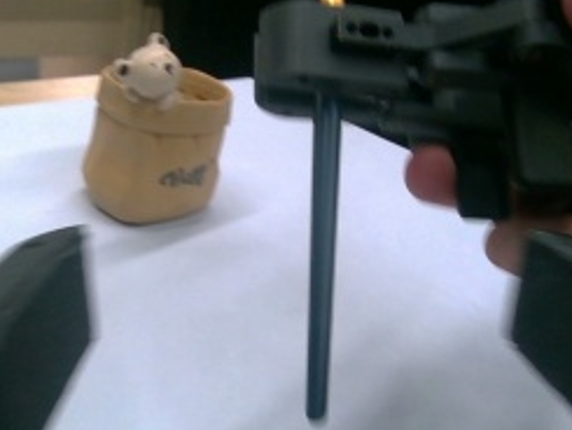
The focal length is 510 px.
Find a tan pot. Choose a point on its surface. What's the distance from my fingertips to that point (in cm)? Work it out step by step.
Where the fingertips would meet: pixel (294, 256), depth ≈ 11.2 cm
Tan pot: pixel (152, 155), depth ≈ 28.1 cm
Ahead = object depth - fingertip depth = 28.1 - 11.2 = 16.9 cm
Right of the fingertips ≈ -6.3 cm
Down from the fingertips ≈ -5.3 cm
Distance = sqrt(ahead^2 + right^2 + down^2) = sqrt(16.9^2 + (-6.3)^2 + (-5.3)^2) = 18.8 cm
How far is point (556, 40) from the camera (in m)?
0.121
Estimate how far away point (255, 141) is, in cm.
45.4
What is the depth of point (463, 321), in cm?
29.7
